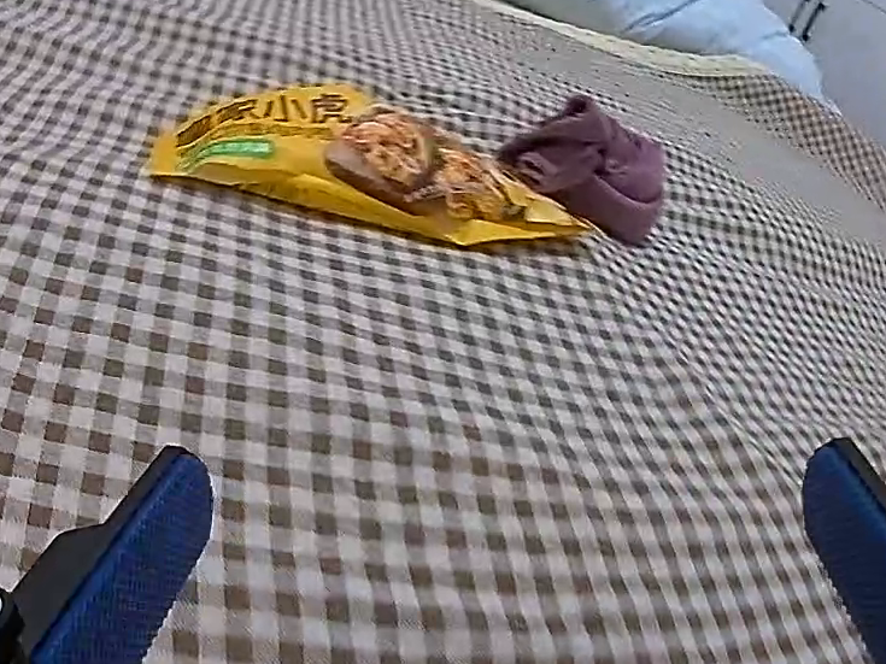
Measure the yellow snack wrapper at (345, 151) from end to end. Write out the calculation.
Actual span ~ 18.1 cm
Opposite edges: (192, 116), (549, 198)
Span in pixels = sqrt((549 - 192)**2 + (198 - 116)**2) = 366 px
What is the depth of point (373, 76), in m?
0.492
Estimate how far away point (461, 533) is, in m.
0.203
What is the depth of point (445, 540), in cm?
19.8
